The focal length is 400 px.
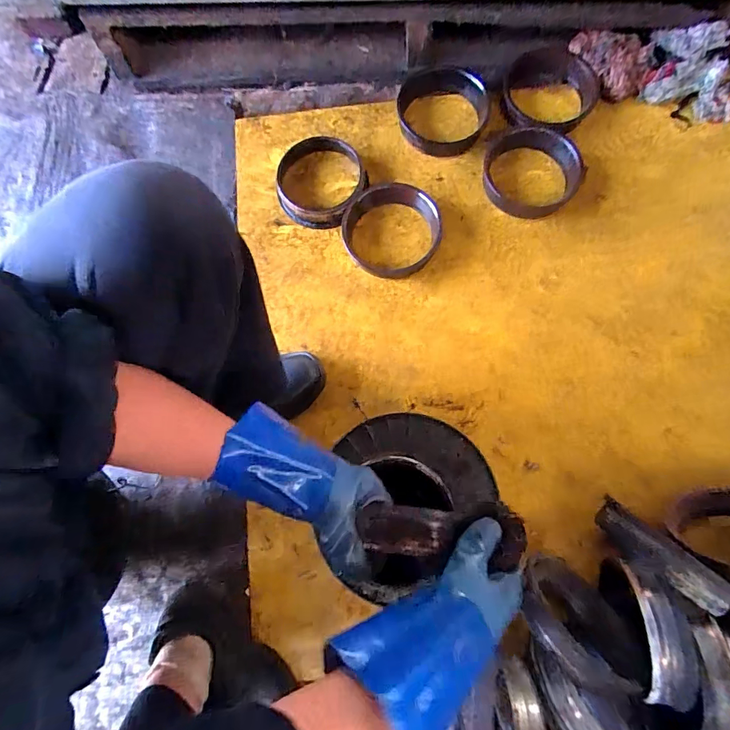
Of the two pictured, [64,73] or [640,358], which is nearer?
[640,358]

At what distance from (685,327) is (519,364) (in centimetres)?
28.2

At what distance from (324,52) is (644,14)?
0.550 meters

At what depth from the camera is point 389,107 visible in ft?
2.493

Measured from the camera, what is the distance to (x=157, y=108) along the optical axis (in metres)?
0.788

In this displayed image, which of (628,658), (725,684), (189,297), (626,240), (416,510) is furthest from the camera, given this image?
(626,240)

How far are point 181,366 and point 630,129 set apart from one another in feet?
2.855

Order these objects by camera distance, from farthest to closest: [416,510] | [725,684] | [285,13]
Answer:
1. [285,13]
2. [725,684]
3. [416,510]

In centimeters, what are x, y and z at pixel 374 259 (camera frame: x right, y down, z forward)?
(1.7, -18.7, 71.4)

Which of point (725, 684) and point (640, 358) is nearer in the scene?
point (725, 684)

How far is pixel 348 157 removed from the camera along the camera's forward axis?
0.737 m

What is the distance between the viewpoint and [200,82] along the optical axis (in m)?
0.777

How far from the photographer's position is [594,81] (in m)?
0.742

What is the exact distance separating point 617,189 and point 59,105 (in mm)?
1056

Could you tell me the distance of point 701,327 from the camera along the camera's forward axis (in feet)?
2.210

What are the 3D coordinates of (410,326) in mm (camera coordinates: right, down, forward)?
(78, -66, 692)

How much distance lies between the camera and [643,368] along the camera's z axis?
2.194ft

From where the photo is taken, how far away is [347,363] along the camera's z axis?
27.19 inches

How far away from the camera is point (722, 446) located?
24.98 inches

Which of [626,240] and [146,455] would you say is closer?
[146,455]

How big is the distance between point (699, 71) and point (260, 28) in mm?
774

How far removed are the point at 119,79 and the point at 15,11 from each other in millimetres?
254

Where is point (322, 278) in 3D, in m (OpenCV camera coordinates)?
(-0.075, -0.152, 0.711)
